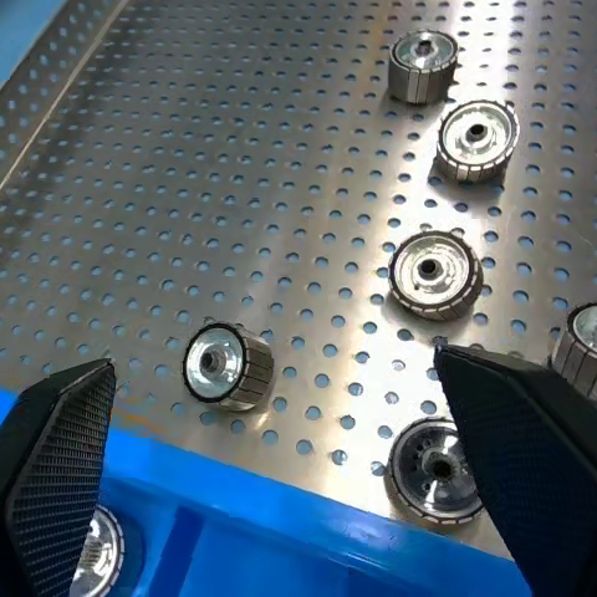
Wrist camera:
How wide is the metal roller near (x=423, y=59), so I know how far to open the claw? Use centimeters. 3.7
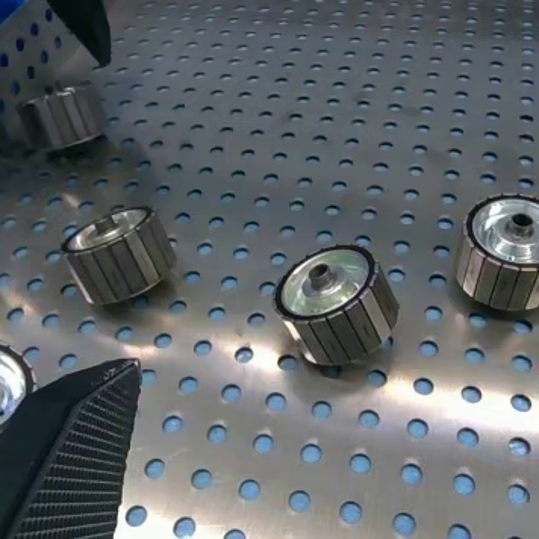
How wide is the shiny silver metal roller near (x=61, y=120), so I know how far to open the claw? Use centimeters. 2.7
